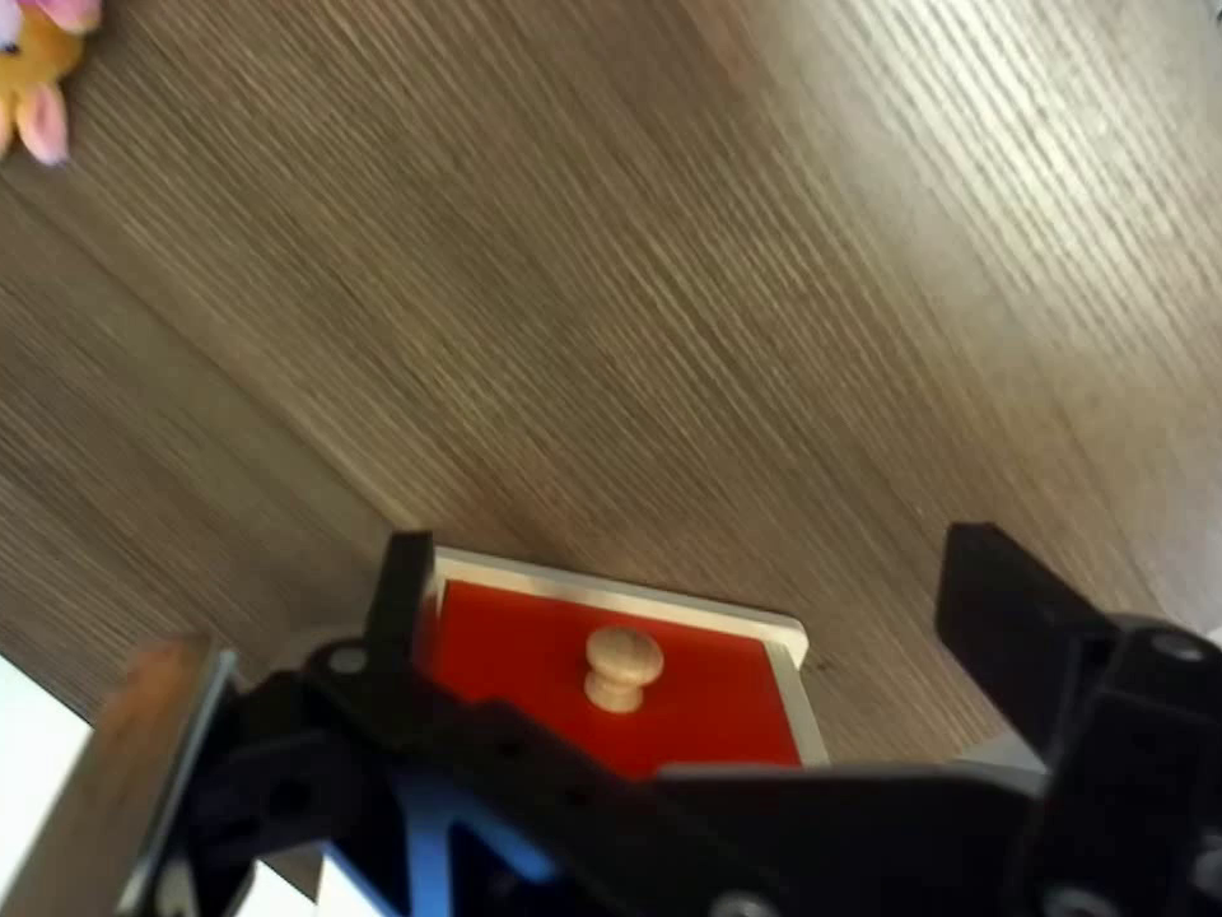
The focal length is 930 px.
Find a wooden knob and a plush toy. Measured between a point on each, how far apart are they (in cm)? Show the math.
Wooden knob: at (621, 651), depth ≈ 28.9 cm
Plush toy: at (5, 42), depth ≈ 26.6 cm
Gap in the image plane ≈ 25.1 cm
Depth gap = 28.9 - 26.6 = 2.3 cm
Straight-line distance = √(gap in the image plane² + depth gap²) = √(25.1² + 2.3²) = 25.2 cm
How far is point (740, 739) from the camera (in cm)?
28.4
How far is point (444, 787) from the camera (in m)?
0.090
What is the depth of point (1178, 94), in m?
0.268
